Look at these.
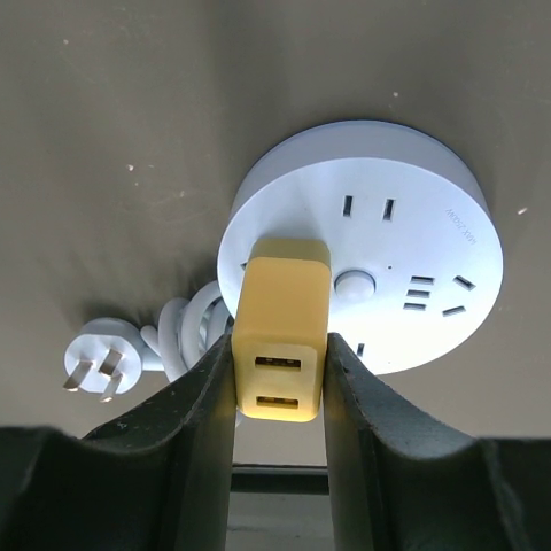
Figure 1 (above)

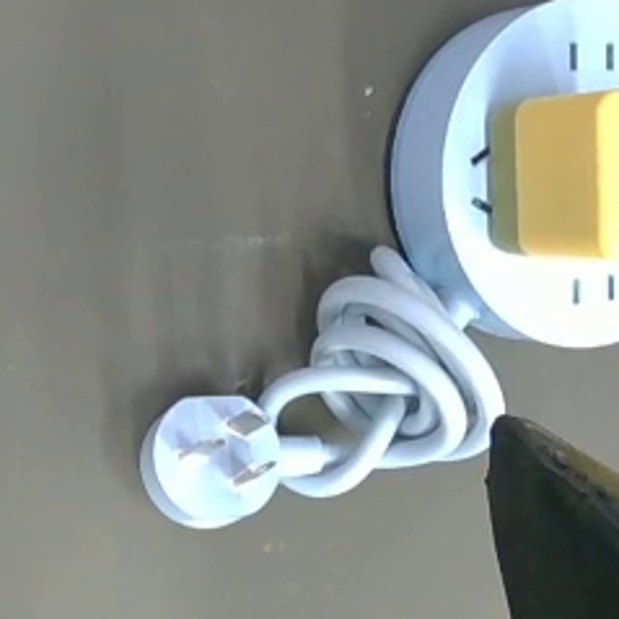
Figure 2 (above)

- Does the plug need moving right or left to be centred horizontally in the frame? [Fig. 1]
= right
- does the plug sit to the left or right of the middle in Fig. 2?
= left
